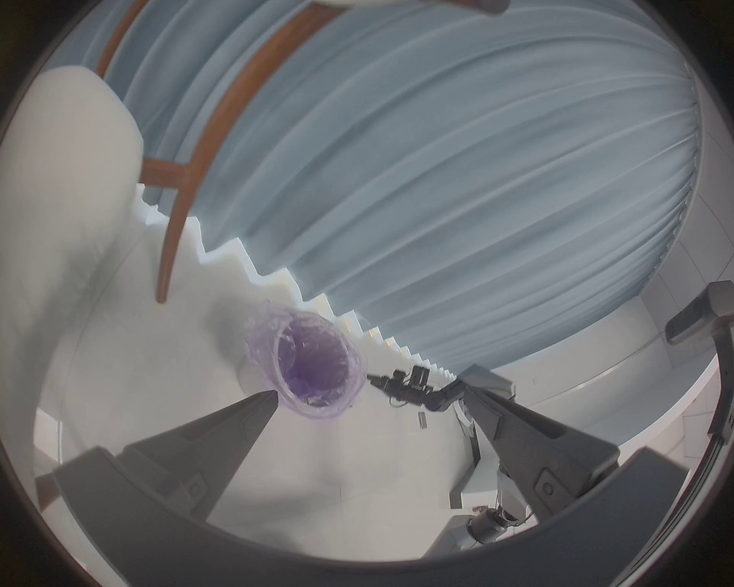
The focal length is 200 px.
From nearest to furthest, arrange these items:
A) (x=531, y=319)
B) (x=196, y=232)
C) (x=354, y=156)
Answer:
(x=354, y=156)
(x=196, y=232)
(x=531, y=319)

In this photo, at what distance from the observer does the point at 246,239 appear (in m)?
0.62

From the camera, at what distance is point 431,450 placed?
1.12 m

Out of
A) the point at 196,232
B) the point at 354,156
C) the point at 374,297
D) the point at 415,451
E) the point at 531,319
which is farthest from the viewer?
the point at 531,319

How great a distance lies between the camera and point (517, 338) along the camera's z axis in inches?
54.28

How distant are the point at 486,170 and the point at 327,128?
0.42 m

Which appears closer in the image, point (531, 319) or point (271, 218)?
point (271, 218)

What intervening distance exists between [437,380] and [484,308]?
3.316 ft

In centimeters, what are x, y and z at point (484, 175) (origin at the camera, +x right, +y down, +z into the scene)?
(31.7, -32.2, 43.5)

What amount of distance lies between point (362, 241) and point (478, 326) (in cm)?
96.4

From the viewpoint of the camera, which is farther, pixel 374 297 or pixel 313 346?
pixel 374 297

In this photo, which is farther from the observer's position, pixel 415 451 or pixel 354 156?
pixel 415 451

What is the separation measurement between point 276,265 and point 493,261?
820 mm

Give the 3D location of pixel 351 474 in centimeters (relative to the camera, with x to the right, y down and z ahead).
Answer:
(-5.9, 66.9, 58.0)

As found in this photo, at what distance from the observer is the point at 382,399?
0.96 m

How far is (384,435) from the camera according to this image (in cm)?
83.7

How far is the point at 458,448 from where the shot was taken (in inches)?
59.65

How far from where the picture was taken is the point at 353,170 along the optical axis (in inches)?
17.09

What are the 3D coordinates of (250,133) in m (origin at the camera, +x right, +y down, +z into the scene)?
(-0.290, -0.401, 0.363)

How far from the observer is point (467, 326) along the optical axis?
3.717 ft

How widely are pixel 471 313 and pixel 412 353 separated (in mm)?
601

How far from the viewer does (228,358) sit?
0.47 metres

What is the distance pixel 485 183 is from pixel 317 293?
67.2cm
